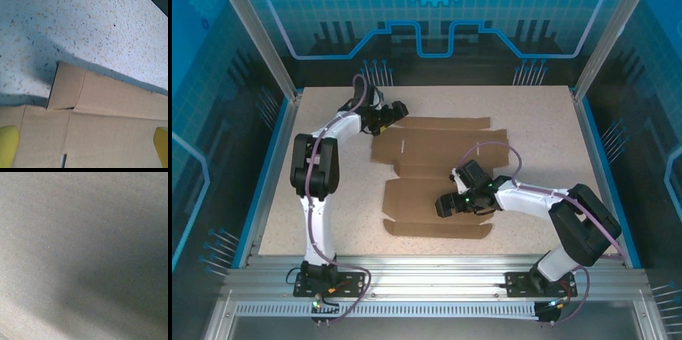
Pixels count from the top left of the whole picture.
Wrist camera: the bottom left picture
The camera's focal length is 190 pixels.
[request] In this image, how far are the gripper's fingertips from the paper box located at (71, 246)?
a: 10.9 centimetres b: 23.4 centimetres c: 5.1 centimetres d: 2.4 centimetres
[reply] c
